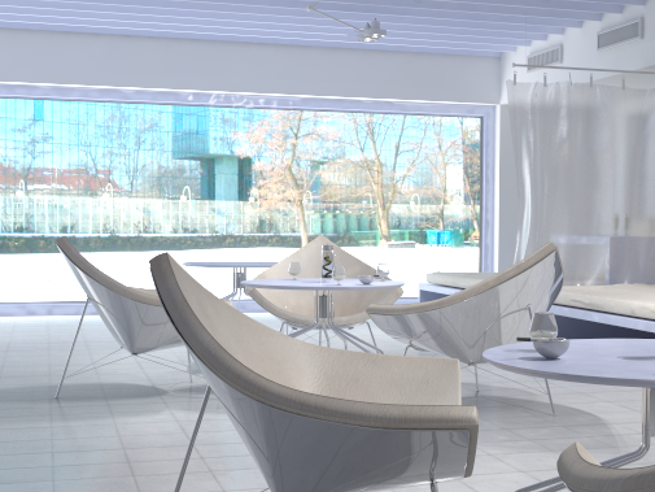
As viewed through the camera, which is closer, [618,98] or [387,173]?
[618,98]

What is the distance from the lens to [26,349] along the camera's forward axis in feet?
24.9

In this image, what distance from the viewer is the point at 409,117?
41.8ft

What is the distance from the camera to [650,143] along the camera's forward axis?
8419 millimetres

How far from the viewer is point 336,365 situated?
306 cm

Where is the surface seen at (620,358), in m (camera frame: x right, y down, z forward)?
(0.65, 0.25, 2.50)

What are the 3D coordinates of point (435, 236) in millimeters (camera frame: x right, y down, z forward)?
(1209, -102, 12849)

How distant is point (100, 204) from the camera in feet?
39.4

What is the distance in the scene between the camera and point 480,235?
11.3 meters

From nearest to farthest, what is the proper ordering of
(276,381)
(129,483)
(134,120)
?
(276,381)
(129,483)
(134,120)

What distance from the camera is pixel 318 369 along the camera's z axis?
9.95ft

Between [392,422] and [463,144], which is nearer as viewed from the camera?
[392,422]

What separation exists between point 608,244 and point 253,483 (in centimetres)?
522

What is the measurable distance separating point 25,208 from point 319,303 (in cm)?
678

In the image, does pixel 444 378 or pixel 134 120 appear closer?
pixel 444 378

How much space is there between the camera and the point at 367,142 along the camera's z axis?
12644 millimetres

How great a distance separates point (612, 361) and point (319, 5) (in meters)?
6.76

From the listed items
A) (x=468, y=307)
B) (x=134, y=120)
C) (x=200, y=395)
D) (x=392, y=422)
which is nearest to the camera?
(x=392, y=422)

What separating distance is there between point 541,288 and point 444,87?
20.3ft

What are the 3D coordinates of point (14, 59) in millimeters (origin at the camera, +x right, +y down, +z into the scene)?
(-2635, -1581, 10073)

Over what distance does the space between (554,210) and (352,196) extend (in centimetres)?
459

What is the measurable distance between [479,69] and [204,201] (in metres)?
3.24

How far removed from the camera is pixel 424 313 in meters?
4.92
